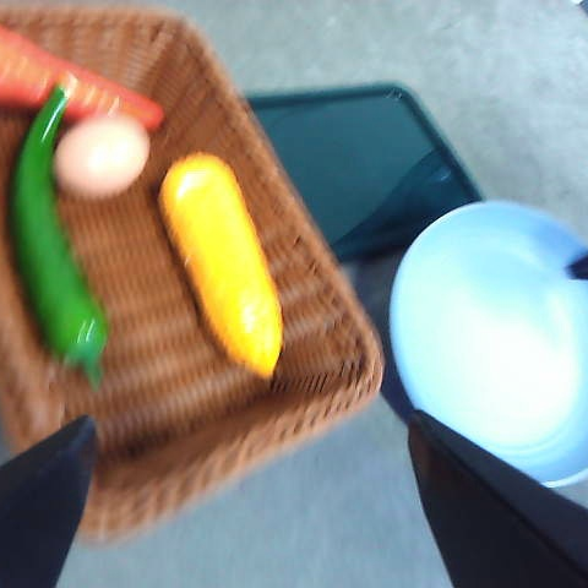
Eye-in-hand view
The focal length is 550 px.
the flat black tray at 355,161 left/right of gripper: right
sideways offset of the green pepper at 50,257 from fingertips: left: 107 millimeters
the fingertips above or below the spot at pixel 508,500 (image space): above
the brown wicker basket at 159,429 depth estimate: 303 millimeters
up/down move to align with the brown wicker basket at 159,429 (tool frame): down: 104 millimeters
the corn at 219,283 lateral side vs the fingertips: left
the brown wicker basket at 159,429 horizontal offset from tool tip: left: 52 millimeters
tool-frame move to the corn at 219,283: left: 21 millimeters, down: 34 millimeters, forward: 194 millimeters
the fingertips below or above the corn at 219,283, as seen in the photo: below
